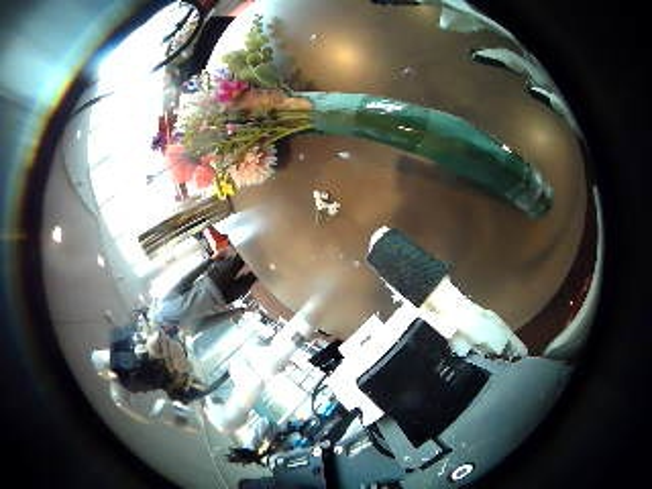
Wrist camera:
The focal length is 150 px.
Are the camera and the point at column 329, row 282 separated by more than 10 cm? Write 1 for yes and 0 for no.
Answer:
1
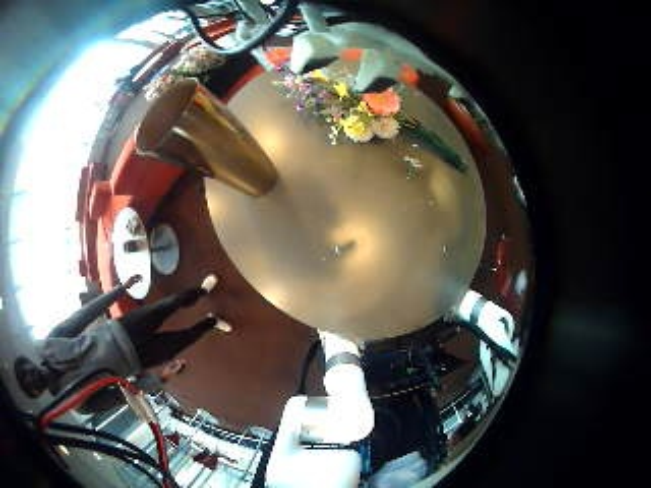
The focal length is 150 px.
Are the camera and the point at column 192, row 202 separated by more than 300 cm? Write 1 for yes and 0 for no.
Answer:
0
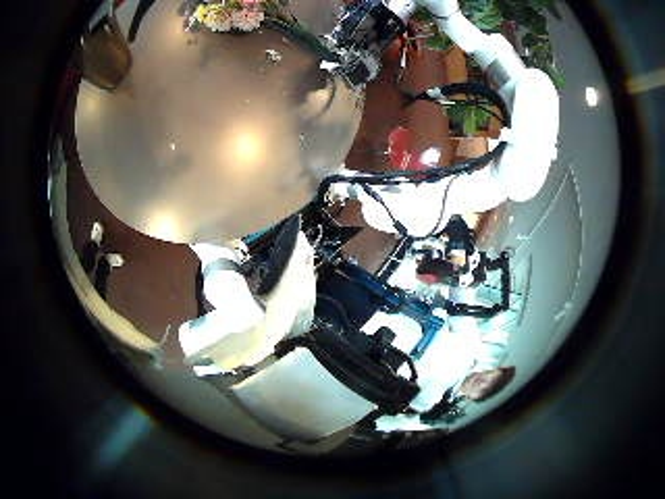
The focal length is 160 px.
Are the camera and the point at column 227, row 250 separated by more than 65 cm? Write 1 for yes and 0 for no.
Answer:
0
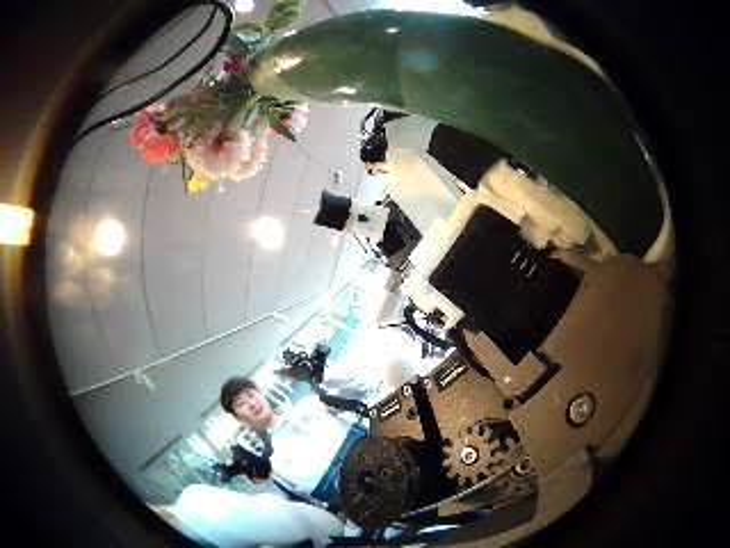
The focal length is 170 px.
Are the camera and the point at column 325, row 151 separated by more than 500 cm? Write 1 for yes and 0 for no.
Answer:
0
